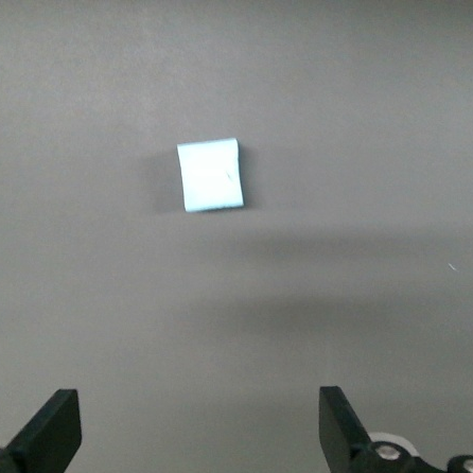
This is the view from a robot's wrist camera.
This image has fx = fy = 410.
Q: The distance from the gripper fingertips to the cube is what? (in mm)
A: 278 mm
